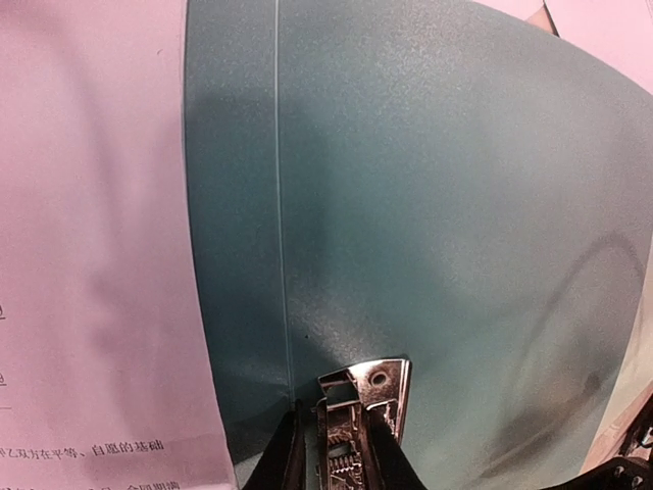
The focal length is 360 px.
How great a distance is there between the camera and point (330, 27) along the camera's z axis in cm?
7.6

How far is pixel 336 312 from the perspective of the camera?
0.093 meters

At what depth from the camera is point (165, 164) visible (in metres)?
0.070

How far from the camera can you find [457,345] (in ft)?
0.371

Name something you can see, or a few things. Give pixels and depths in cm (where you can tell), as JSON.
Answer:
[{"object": "clip", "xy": [362, 408]}, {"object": "teal folder", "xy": [429, 203], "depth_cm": 9.6}]

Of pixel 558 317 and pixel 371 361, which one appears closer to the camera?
pixel 371 361

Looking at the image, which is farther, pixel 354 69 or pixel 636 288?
pixel 636 288

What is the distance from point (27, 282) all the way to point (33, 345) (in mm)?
16

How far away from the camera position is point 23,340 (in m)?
0.062

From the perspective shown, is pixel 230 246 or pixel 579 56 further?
pixel 579 56

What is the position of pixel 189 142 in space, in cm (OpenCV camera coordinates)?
(-3.0, -2.2, 7.1)

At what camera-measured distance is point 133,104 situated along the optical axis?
0.064m

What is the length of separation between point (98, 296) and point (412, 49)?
99 mm

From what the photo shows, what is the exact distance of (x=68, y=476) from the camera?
0.070 metres

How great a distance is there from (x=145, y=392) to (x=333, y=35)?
98 mm

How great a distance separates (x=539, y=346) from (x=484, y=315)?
48mm

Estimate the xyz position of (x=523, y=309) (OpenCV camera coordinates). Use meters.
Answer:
(0.076, 0.025, 0.124)

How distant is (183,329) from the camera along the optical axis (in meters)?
0.078
